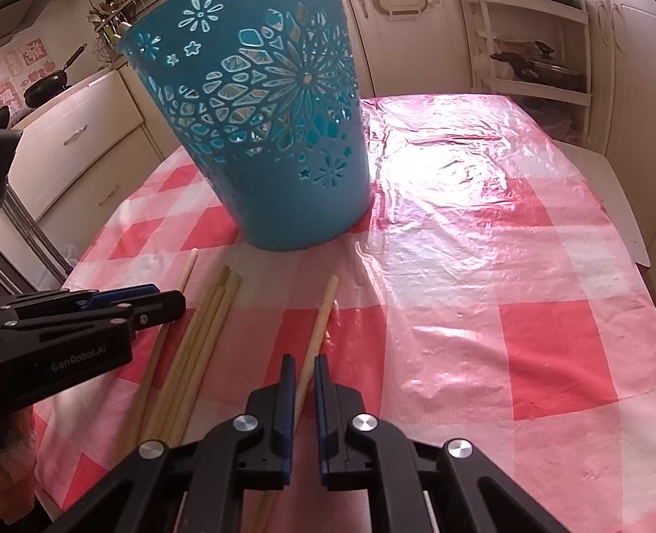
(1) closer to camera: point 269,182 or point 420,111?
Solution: Point 269,182, by the look of it.
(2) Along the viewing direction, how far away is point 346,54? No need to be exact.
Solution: Maybe 13 cm.
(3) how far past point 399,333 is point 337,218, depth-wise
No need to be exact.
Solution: It's 5 cm farther away.
